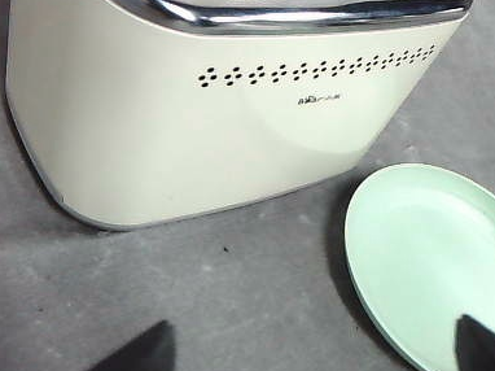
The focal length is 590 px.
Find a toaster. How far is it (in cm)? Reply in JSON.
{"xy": [179, 88], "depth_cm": 27.2}
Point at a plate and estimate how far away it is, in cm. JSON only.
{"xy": [441, 251], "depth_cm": 48.6}
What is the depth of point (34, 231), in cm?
35.2
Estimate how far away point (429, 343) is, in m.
0.419
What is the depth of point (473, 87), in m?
0.674
